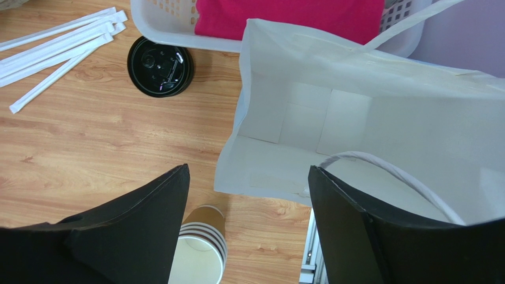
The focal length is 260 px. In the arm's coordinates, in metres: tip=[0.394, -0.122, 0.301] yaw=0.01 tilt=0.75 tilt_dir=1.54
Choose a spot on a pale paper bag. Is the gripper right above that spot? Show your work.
Pale paper bag: pixel (355, 118)
Where the gripper would land: (245, 128)
Offset right in the image ≈ 0.182 m
Offset up in the image ≈ 0.016 m
Image right, in the arm's axes = (cos(yaw), sin(yaw)) = (cos(0.01), sin(0.01)) = (1.000, 0.010)
Image up, in the arm's axes = (-sin(yaw), cos(yaw)) = (-0.010, 1.000)
Move = offset right · image right + offset up · image up = 0.182 · (1.000, 0.010) + 0.016 · (-0.010, 1.000) = (0.182, 0.018) m
Goal = tip + move = (0.394, -0.122) + (0.182, 0.018) = (0.576, -0.104) m
Length of the move = √(0.182² + 0.018²) = 0.183 m
Lined up (within 0.02 m)? 0.183 ≥ 0.02, so no
